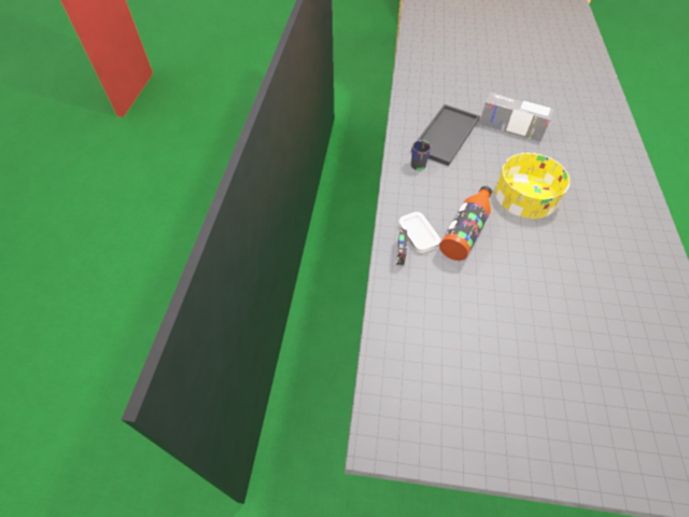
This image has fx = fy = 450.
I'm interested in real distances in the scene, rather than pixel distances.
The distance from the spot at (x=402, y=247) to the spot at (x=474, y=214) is 18 centimeters.
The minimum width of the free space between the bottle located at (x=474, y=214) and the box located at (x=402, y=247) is 7 centimeters.
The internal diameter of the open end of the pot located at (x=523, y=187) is 15 centimeters.
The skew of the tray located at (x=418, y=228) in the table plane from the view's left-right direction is 66 degrees.
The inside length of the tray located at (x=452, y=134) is 21 centimeters.
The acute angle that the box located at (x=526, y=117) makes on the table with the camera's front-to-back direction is 64 degrees.
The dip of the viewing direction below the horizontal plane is 54 degrees.
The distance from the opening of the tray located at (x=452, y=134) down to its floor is 1 centimeter.
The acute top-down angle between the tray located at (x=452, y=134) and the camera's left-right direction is 60 degrees.
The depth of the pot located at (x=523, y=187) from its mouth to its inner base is 7 centimeters.
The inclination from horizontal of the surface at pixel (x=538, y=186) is 0 degrees.
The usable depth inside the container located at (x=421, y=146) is 6 centimeters.
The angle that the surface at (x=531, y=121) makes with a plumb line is 1 degree.
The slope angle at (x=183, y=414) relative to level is 90 degrees.
